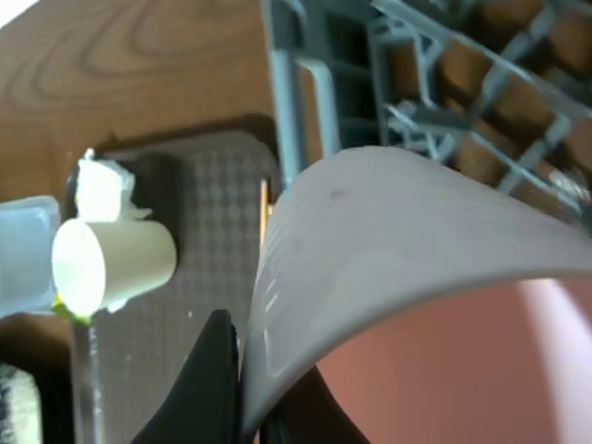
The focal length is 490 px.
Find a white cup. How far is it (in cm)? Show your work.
Location: (114, 257)
Opposite edges: (53, 268), (174, 268)
Apparent size = 174 - 53 = 121 px
Actual size ≈ 10.1 cm
Depth = focal length × actual size / apparent size = 490 × 10.1 / 121 = 40.9 cm
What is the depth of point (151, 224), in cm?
43.5
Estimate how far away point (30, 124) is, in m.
0.629
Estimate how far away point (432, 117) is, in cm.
25.5
